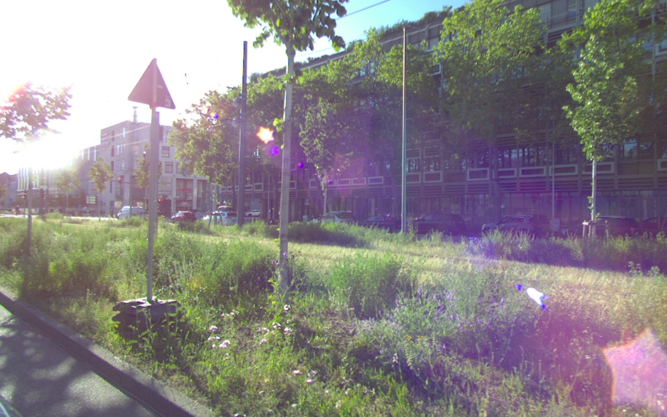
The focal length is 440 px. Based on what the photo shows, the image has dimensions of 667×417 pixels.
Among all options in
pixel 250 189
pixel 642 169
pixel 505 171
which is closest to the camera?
pixel 642 169

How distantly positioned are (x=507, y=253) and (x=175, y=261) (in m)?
8.43

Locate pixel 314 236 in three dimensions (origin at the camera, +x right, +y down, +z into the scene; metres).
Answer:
(-0.70, 1.05, 17.09)

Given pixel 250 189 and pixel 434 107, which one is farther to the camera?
pixel 250 189

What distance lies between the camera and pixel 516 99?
32.3 m

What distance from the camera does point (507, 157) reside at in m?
44.5

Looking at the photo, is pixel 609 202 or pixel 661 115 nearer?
pixel 661 115

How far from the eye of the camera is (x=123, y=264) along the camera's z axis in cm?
841

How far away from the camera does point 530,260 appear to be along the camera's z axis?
11.5 m

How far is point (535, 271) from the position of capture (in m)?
8.96

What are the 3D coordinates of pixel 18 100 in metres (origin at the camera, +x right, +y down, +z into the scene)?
(-7.95, -2.66, 11.58)

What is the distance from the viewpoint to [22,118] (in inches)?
471

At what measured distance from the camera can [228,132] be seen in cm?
5192

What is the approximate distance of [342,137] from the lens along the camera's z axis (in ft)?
65.5

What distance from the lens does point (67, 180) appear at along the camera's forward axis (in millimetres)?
48200

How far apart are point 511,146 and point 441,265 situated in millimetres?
31793

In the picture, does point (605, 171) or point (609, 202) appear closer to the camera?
point (605, 171)

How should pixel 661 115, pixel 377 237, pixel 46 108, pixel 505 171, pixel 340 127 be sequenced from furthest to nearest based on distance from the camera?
pixel 505 171 > pixel 661 115 > pixel 340 127 > pixel 377 237 > pixel 46 108

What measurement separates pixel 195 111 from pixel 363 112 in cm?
2968

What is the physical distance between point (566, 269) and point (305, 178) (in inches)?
2099

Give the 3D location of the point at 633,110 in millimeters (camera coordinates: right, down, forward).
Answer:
(8198, -2603, 11582)

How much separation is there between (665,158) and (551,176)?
778 cm

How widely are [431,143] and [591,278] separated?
3723cm
